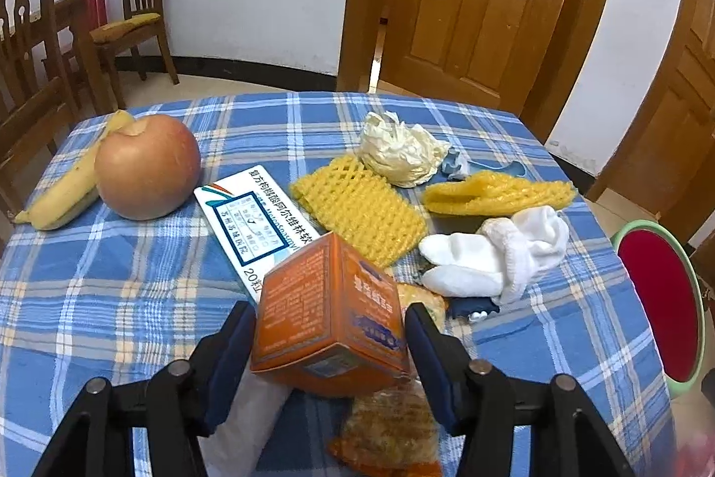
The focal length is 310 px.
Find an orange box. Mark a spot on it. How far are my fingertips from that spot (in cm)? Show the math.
Where the fingertips would meet: pixel (333, 308), depth ≈ 13.1 cm
Orange box: pixel (330, 327), depth ≈ 8.8 cm
Forward = object depth − fingertip depth = 8.8 − 13.1 = -4.3 cm
Right of the fingertips ≈ -0.1 cm
Down from the fingertips ≈ -0.6 cm
Distance = √(forward² + right² + down²) = √((-4.3)² + (-0.1)² + (-0.6)²) = 4.3 cm
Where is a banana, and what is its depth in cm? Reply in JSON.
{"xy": [72, 194], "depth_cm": 16.2}
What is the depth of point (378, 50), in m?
1.50
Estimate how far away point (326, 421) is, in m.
0.12
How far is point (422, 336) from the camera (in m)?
0.10
